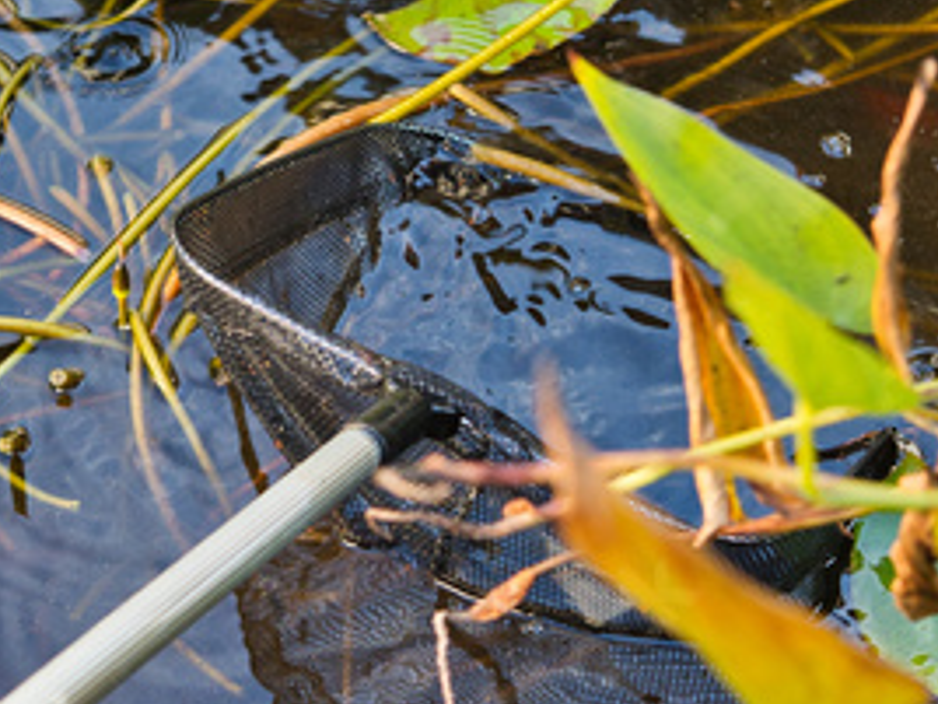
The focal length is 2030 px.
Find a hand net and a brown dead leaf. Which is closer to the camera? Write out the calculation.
Hand net: at (330, 380), depth ~ 101.8 cm
Brown dead leaf: at (712, 380), depth ~ 78.2 cm
Comparison: 78.2 < 101.8
Closer: brown dead leaf
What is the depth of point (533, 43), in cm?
133.4
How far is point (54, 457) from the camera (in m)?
1.172
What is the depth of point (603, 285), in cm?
122.7
